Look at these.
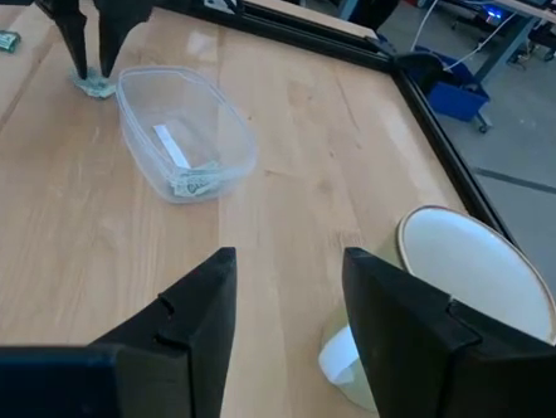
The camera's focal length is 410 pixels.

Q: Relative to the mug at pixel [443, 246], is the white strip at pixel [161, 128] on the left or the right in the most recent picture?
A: left
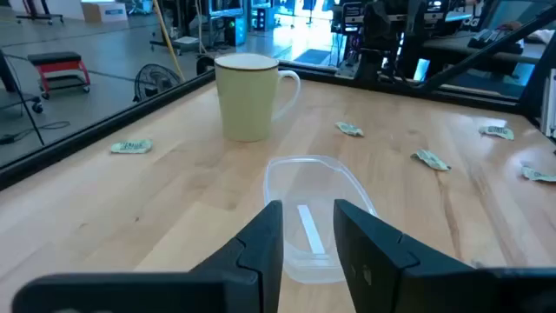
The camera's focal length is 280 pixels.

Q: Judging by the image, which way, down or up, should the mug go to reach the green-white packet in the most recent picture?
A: down
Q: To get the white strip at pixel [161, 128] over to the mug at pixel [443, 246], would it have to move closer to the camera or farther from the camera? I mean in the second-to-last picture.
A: closer
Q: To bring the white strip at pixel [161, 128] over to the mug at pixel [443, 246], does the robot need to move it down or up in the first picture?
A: down
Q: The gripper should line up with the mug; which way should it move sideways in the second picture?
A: left
